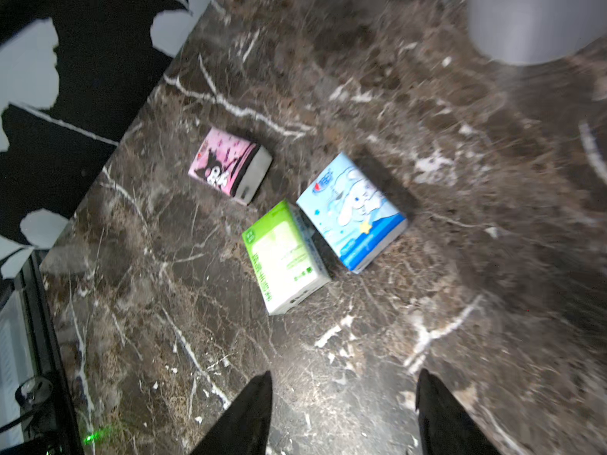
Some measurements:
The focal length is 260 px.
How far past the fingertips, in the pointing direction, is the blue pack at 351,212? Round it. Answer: ~12 cm
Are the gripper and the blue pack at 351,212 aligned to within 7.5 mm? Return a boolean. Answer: false
